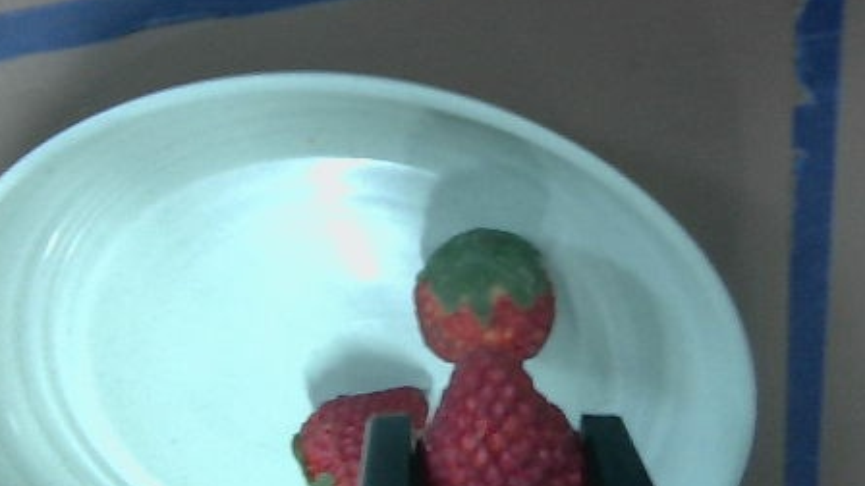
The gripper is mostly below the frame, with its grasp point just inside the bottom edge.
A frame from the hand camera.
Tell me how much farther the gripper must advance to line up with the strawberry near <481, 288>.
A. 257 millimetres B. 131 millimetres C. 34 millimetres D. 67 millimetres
C
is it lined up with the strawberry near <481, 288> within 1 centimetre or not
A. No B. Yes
A
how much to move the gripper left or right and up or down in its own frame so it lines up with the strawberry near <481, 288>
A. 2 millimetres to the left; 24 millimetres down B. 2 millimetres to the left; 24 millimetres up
B
